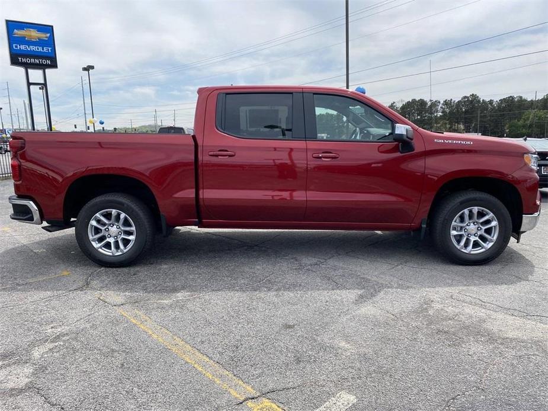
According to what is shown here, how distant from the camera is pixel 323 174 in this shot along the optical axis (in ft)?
14.1

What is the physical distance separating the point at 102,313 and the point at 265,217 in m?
1.94

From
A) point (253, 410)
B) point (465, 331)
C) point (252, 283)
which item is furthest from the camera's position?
point (252, 283)

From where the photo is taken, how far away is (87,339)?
9.45 feet

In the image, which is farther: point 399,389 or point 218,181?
point 218,181

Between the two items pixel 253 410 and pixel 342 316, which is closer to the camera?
pixel 253 410

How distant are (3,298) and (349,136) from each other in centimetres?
377

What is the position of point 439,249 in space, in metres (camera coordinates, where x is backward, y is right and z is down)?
(-4.53, 1.90, 0.51)

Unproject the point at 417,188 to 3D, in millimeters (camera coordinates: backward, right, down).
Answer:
(-4348, 1577, -186)

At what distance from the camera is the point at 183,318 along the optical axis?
127 inches

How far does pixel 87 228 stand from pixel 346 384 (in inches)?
131

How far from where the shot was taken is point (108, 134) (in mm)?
4305

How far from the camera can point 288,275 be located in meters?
4.20

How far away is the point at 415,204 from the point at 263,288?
1.95 m

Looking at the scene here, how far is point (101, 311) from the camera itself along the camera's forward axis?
3355 mm

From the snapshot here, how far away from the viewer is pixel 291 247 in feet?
17.1

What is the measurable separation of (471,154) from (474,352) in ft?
7.73

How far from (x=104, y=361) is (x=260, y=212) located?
229cm

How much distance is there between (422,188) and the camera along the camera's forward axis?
171 inches

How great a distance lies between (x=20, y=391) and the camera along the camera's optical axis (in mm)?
2295

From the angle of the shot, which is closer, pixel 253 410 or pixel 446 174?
pixel 253 410

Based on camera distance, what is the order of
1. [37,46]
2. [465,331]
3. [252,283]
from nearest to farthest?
[465,331] → [252,283] → [37,46]

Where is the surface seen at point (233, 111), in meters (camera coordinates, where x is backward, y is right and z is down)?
(-4.43, -0.45, -1.06)
